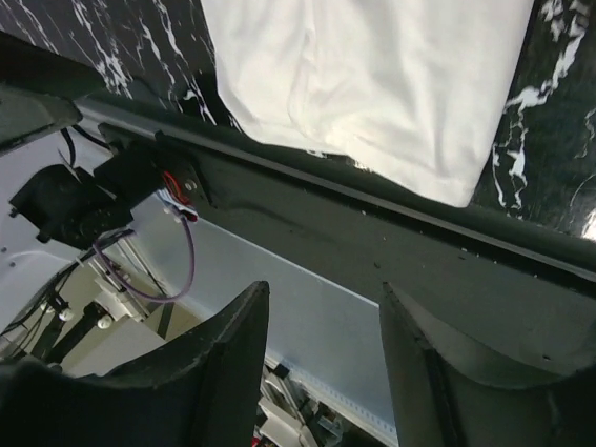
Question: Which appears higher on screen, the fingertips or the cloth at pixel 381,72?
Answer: the cloth at pixel 381,72

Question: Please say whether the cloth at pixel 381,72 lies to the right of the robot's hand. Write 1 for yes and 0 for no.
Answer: 1

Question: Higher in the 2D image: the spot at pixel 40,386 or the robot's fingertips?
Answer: the robot's fingertips

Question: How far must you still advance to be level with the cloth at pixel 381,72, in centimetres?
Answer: approx. 13.0 centimetres

